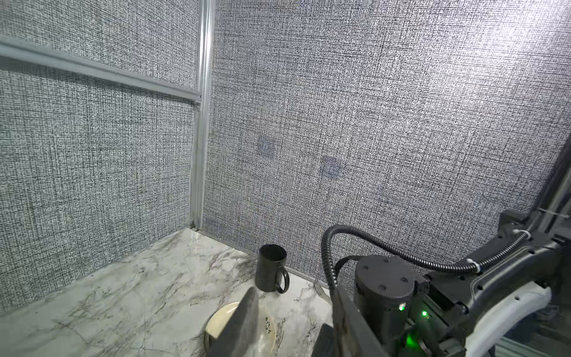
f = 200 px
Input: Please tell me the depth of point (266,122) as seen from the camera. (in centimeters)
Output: 67cm.
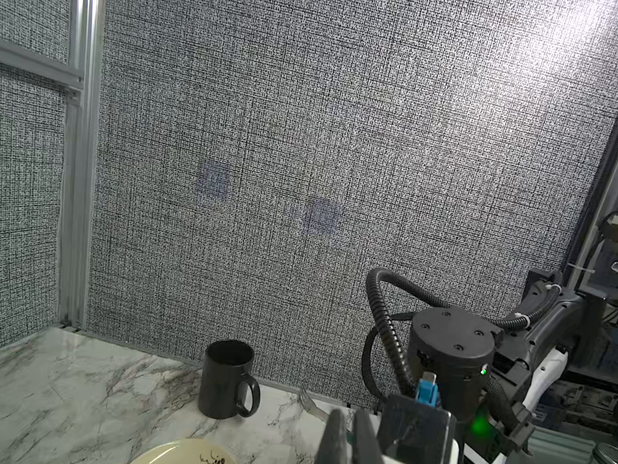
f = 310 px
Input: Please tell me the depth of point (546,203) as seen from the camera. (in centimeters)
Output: 56cm.
